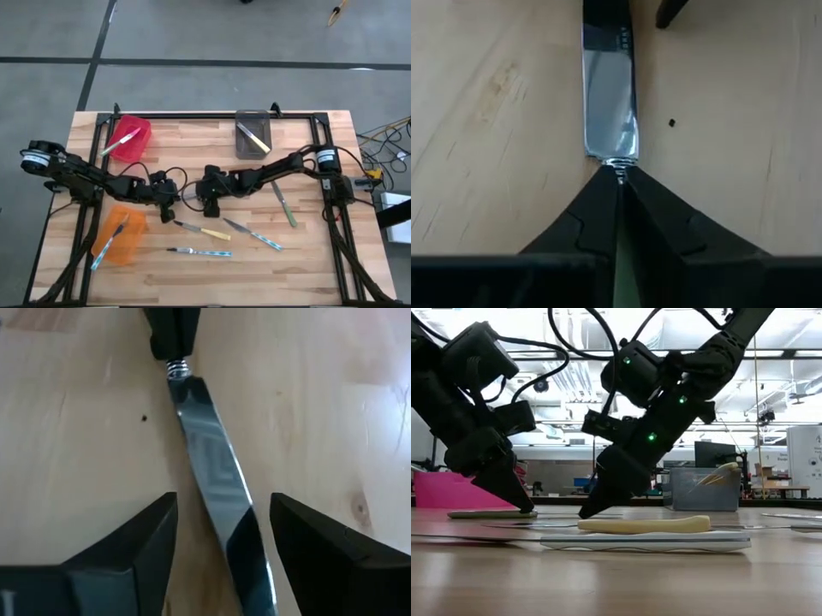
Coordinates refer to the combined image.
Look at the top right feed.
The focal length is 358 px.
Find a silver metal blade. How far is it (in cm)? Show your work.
Location: (607, 82)
Endpoints: (582, 42), (632, 41)
Size in the image = √((632 − 582)² + (42 − 41)²) = 50 px
Actual size ≈ 1.8 cm
Distance from the camera = focal length × actual size ÷ size in the image = 358 × 1.8 ÷ 50 = 12.9 cm
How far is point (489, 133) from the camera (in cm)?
12.6
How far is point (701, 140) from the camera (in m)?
0.125
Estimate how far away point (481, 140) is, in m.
0.125
